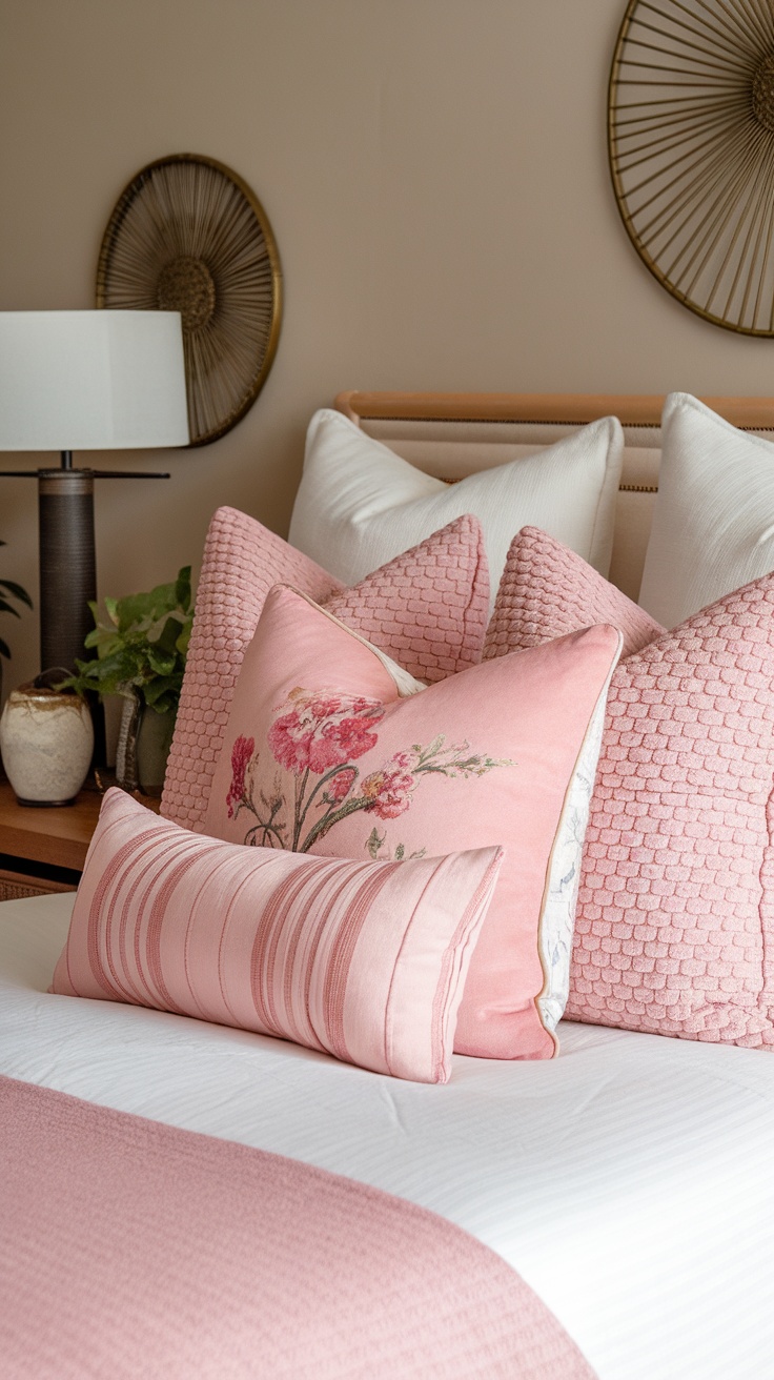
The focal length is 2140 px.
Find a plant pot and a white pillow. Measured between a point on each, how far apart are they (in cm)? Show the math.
Plant pot: at (154, 750), depth ~ 355.5 cm
White pillow: at (416, 503), depth ~ 329.8 cm
Difference in the image plane ~ 58.3 cm
Depth difference = 355.5 - 329.8 = 25.7 cm
Total distance = sqrt(difference in the image plane**2 + depth difference**2) = sqrt(58.3**2 + 25.7**2) = 63.7 cm
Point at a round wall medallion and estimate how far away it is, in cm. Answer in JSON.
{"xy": [199, 278], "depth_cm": 405.1}
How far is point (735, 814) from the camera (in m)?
2.435
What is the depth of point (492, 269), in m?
3.623
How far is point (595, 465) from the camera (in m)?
3.185
